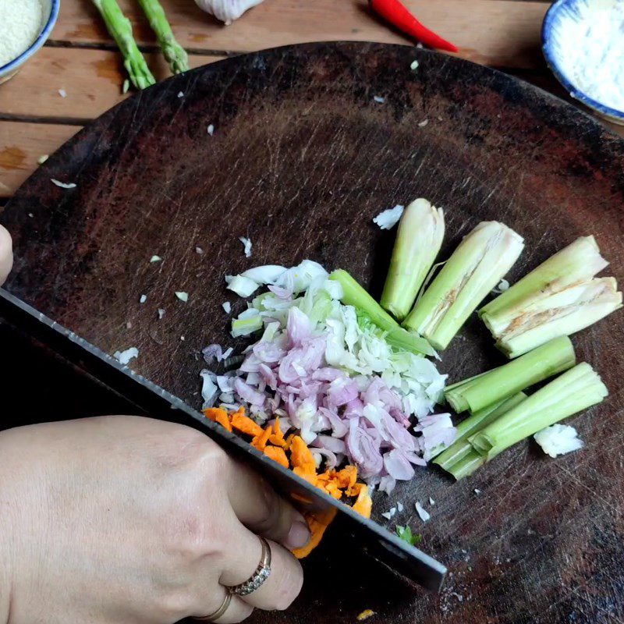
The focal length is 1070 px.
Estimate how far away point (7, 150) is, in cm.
48.3
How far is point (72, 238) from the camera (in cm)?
42.8
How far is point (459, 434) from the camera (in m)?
0.402
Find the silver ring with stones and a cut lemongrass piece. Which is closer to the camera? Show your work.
Silver ring with stones: pixel (257, 574), depth ~ 34.6 cm
Cut lemongrass piece: pixel (541, 410), depth ~ 39.8 cm
Depths: 34.6 < 39.8
Closer to the camera: silver ring with stones
